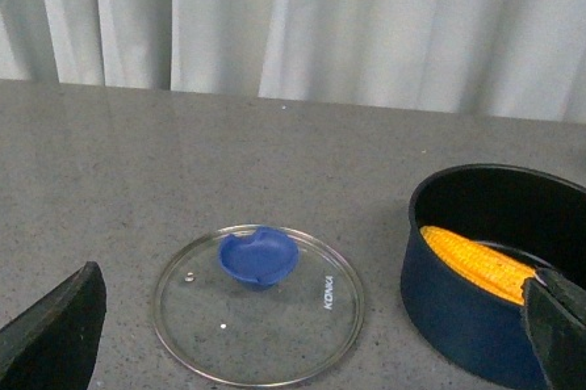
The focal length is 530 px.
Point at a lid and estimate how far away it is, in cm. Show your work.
Position in the image: (259, 305)
Edges: (151, 307), (364, 307)
Span in pixels = 364 − 151 = 213 px
Actual span ≈ 17.0 cm
Depth = focal length × actual span ÷ span in pixels = 530 × 17.0 ÷ 213 = 42.3 cm
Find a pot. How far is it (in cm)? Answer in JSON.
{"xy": [473, 318], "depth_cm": 34.3}
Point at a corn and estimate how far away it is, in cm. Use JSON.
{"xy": [478, 260], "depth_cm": 36.1}
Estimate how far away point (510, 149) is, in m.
0.65
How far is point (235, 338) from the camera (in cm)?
39.3
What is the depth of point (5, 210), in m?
0.53
